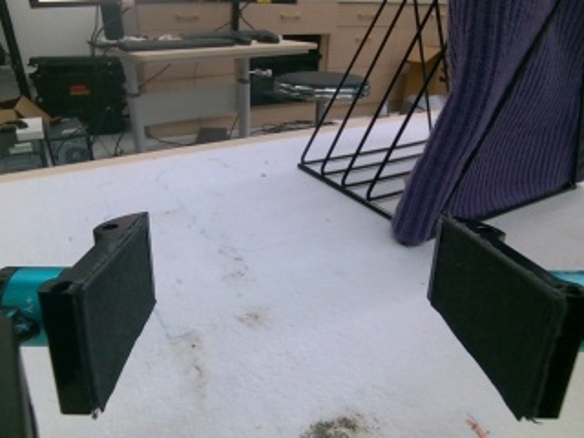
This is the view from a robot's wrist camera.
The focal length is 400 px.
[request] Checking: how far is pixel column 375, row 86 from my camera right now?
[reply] 3092 millimeters
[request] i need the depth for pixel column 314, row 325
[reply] 201 millimeters
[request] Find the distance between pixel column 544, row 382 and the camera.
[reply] 72 millimeters
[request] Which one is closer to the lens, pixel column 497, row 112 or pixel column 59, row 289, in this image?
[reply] pixel column 59, row 289
